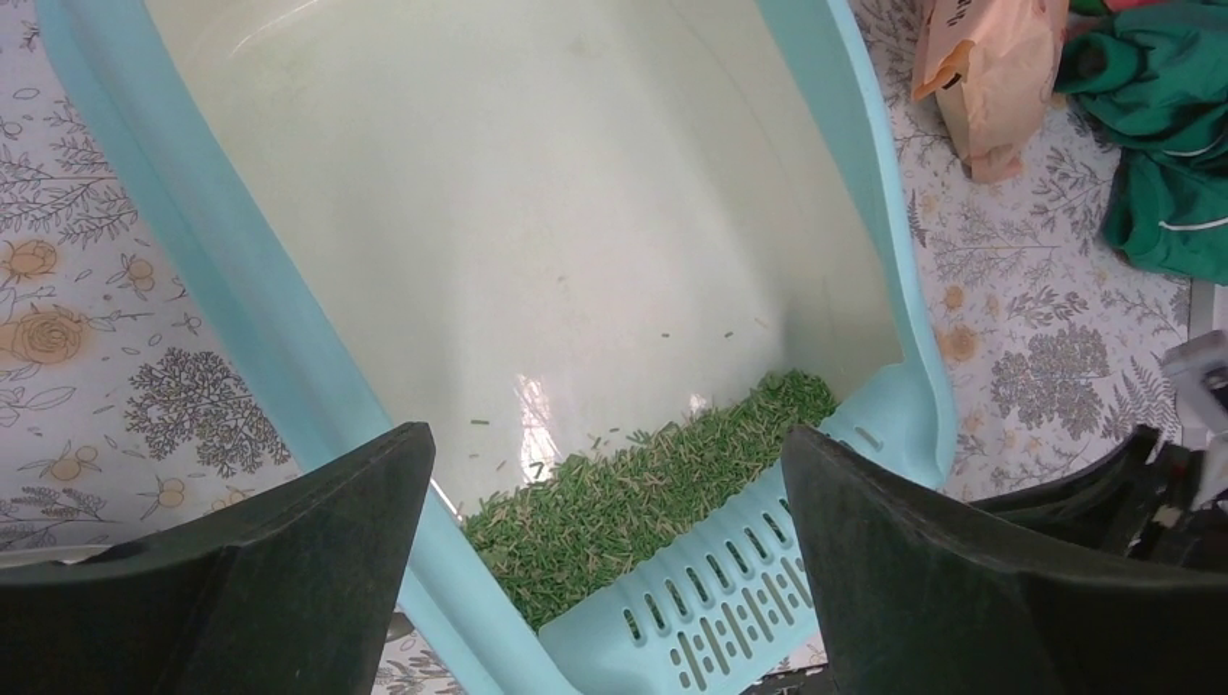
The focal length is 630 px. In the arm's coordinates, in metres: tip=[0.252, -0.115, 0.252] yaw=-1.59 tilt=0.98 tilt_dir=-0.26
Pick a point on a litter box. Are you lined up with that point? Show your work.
Litter box: at (522, 216)
Where the gripper would land, going straight down: (474, 409)
Gap right in the picture ~ 0.027 m
Gap up in the picture ~ 0.121 m
Picture right, in the arm's axes = (cos(yaw), sin(yaw)) = (cos(-1.59), sin(-1.59)) = (-0.019, -1.000)
Picture up, in the arm's axes = (-sin(yaw), cos(yaw)) = (1.000, -0.019)
Move = gap right * picture right + gap up * picture up = 0.027 * (-0.019, -1.000) + 0.121 * (1.000, -0.019) = (0.120, -0.029) m
New position = tip + move = (0.252, -0.115) + (0.120, -0.029) = (0.372, -0.144) m
Distance to move = sqrt(0.120**2 + (-0.029)**2) = 0.123 m
Lined up (within 0.02 m)? 0.123 >= 0.02, so no
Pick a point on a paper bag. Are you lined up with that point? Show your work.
Paper bag: at (991, 39)
Where the gripper would land, going straight down: (474, 409)
Gap right in the picture ~ 0.292 m
Gap up in the picture ~ 0.229 m
Picture right, in the arm's axes = (cos(yaw), sin(yaw)) = (cos(-1.59), sin(-1.59)) = (-0.019, -1.000)
Picture up, in the arm's axes = (-sin(yaw), cos(yaw)) = (1.000, -0.019)
Move = gap right * picture right + gap up * picture up = 0.292 * (-0.019, -1.000) + 0.229 * (1.000, -0.019) = (0.223, -0.296) m
New position = tip + move = (0.252, -0.115) + (0.223, -0.296) = (0.475, -0.411) m
Distance to move = sqrt(0.223**2 + (-0.296)**2) = 0.371 m
Lined up (within 0.02 m)? 0.371 >= 0.02, so no
